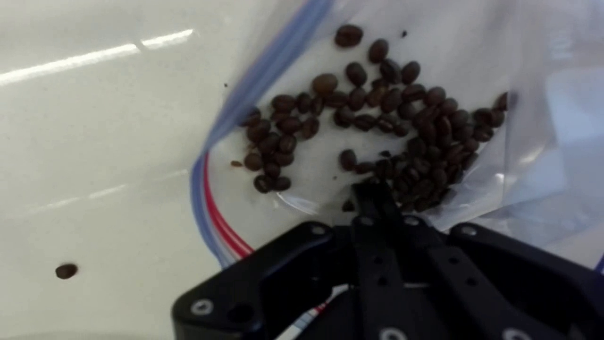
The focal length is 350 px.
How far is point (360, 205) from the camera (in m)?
0.143
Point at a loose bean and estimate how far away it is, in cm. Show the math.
Position in the image: (67, 270)
Endpoints: (56, 276), (77, 265)
Apparent span = sqrt((77 - 56)^2 + (276 - 265)^2) = 24 px
Actual span ≈ 1.1 cm
Distance = focal length * actual span / apparent span = 350 * 1.1 / 24 = 16.0 cm
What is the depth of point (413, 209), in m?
0.184
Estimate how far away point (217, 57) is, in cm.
13.2
